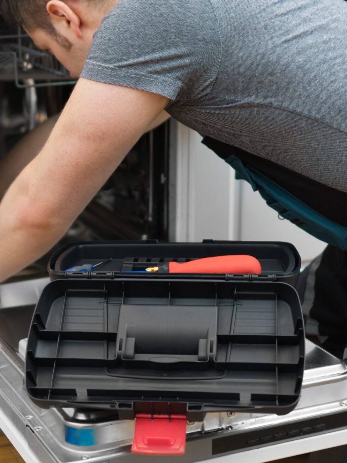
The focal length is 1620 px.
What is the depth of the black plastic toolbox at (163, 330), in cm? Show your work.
Opposite edges: (28, 333), (304, 333)
True size ≈ 38.1 cm
Apparent size = 304 - 28 = 276 px
Distance = focal length × true size / apparent size = 1620 × 38.1 / 276 = 223.6 cm
